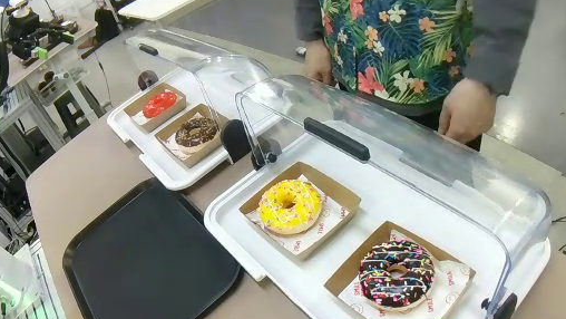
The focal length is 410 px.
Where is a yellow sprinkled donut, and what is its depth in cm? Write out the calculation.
Pixel: (291, 206)
Endpoints: (260, 207), (321, 207)
Size in the image = 321 − 260 = 61 px
Actual size ≈ 8.7 cm
Distance from the camera = focal length × actual size ÷ size in the image = 410 × 8.7 ÷ 61 = 58.5 cm
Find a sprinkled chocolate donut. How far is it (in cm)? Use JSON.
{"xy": [397, 268], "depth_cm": 47.0}
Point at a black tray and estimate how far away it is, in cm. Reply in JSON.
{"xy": [147, 270], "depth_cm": 62.5}
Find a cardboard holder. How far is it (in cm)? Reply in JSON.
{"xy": [328, 184], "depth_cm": 58.3}
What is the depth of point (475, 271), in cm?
43.9
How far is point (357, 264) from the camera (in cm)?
49.7
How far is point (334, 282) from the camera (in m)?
0.490
